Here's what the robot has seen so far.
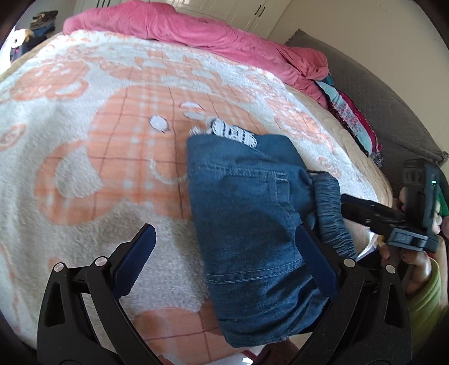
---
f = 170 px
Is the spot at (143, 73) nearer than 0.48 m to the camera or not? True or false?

True

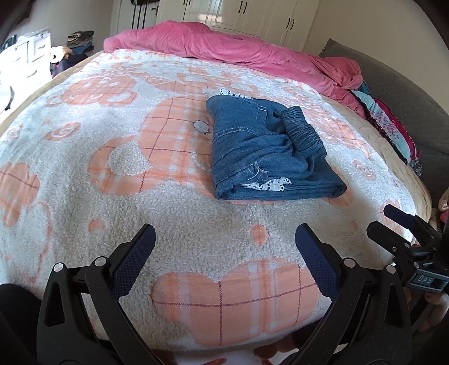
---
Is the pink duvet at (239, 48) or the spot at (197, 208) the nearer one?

The spot at (197, 208)

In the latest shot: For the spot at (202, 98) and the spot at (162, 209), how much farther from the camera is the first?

About 0.171 m

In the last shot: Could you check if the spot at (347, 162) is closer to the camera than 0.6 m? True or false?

True

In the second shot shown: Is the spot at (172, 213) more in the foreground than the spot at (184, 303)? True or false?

False

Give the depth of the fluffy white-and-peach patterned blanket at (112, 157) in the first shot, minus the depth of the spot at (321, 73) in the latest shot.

-0.693 m

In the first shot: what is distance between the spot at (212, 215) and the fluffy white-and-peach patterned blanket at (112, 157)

About 0.112 m

